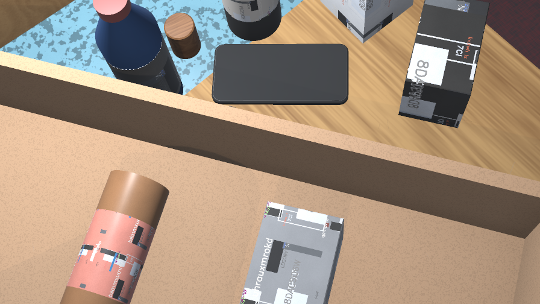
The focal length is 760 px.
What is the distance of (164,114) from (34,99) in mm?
160

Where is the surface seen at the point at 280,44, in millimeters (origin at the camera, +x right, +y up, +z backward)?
(11, 115, -814)

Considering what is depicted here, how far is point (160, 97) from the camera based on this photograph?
26.65 inches

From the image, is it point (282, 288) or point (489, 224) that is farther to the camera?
point (489, 224)

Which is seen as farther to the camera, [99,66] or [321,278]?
[99,66]

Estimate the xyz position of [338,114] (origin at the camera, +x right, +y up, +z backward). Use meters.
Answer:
(0.071, 0.039, -0.788)

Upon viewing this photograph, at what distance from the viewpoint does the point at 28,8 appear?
0.950 meters

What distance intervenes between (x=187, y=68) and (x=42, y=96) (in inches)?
6.15

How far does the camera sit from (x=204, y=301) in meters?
0.727

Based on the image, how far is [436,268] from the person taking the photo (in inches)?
28.38

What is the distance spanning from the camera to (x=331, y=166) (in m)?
0.696

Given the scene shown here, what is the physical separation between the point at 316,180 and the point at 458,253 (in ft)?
0.497

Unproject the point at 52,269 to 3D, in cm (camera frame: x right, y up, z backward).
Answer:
(-21.4, -11.5, -74.9)

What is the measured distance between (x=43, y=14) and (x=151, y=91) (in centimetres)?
36.9

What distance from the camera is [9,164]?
79.3 centimetres

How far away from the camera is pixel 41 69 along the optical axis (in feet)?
2.284

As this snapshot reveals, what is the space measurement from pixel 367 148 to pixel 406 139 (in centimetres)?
14.0

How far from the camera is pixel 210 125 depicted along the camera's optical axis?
27.08 inches

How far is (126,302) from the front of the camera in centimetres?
69.5

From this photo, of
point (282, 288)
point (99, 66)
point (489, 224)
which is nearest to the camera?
point (282, 288)

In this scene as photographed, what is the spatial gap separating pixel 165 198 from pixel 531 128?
37.1cm

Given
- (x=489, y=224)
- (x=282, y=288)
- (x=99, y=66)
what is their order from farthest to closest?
1. (x=99, y=66)
2. (x=489, y=224)
3. (x=282, y=288)
